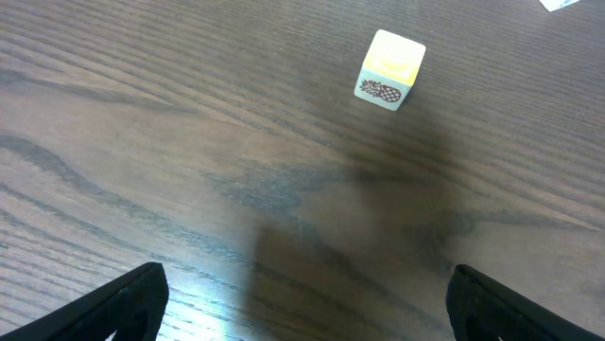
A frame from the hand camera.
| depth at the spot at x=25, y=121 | 187 mm |
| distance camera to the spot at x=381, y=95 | 184 mm |
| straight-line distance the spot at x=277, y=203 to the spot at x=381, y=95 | 89 mm |
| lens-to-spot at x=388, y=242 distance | 172 mm |
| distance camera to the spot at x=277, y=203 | 176 mm |
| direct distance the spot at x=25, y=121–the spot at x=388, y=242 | 230 mm |
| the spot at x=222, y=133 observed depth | 188 mm |
